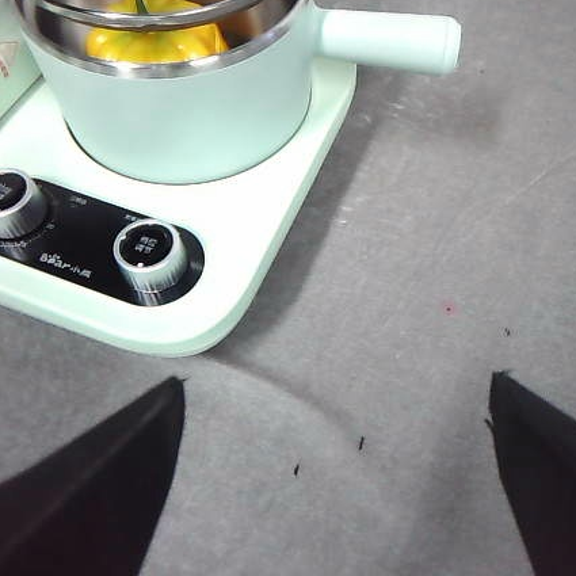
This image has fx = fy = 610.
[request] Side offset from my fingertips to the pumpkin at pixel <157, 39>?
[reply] Something like 9.6 centimetres left.
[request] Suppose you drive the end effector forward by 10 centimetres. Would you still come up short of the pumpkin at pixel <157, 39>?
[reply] Yes
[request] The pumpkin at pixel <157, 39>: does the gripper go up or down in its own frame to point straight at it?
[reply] It's up.
